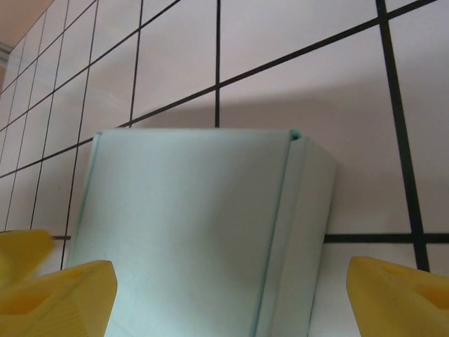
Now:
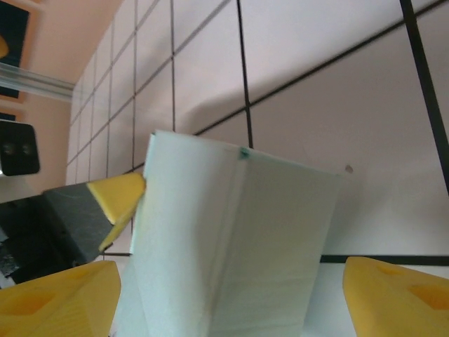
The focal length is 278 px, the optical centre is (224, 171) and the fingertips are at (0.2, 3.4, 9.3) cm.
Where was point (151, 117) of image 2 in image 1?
[105, 101]
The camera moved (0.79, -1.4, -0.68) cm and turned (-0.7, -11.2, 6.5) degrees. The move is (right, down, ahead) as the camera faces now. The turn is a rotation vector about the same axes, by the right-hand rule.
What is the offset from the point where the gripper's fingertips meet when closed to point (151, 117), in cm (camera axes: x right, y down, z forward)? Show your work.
In image 1: (105, 101)
Lens distortion: small
Corrected for the turn = (105, 101) rotated by (0.7, 11.2, -6.5) degrees = (158, 112)
Disparity in x = 158 − 151 = 7 px, too small to triangulate
Depth ≈ 31.3 cm
Right of the camera = (x − centre x) × depth ÷ focal length = (151 − 224) × 31.3 ÷ 278 = -8.2 cm
Down from the camera = (y − centre y) × depth ÷ focal length = (117 − 171) × 31.3 ÷ 278 = -6.1 cm
Offset = (right, down, depth) − fingertips = (-8.2, -6.1, 31.3) − (0.2, 3.4, 9.3) = (-8.4, -9.5, 22.0) cm
Would the fingertips close on that exact spot? no
